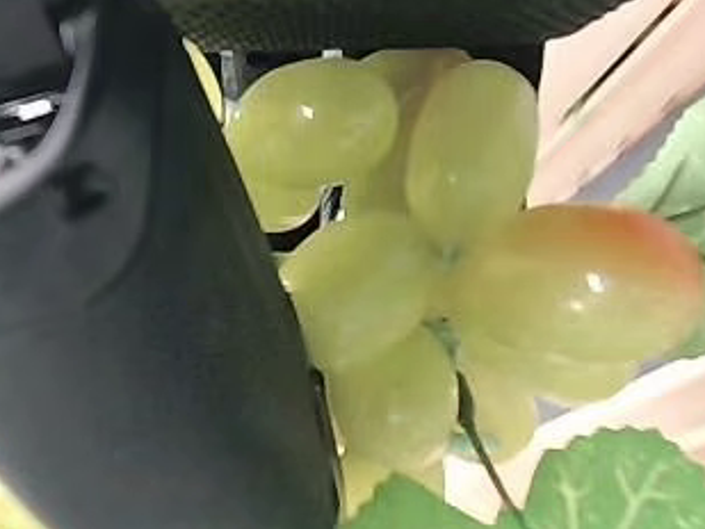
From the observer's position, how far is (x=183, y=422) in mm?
66

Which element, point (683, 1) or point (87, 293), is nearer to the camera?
point (87, 293)

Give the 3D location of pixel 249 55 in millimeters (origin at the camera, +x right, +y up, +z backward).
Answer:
(-15, 31, -101)

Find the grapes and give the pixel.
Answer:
(480, 267)

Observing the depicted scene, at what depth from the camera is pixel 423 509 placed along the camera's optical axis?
0.308 ft

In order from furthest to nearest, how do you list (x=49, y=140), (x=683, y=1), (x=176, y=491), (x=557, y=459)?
(x=683, y=1), (x=557, y=459), (x=176, y=491), (x=49, y=140)

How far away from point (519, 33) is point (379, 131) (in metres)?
0.03

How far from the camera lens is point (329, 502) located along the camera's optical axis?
0.299 ft

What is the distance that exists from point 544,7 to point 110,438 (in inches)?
2.30

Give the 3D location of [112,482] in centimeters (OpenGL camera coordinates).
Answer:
(-2.4, -2.1, -6.6)

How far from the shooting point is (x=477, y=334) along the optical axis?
10.7 centimetres

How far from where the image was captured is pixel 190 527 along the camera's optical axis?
0.07m

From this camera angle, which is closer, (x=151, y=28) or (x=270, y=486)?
(x=151, y=28)

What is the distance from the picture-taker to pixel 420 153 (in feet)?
0.34

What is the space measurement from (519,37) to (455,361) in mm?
49

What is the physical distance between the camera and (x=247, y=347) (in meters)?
0.07

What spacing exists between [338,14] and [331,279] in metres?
0.04

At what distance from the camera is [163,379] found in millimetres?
62
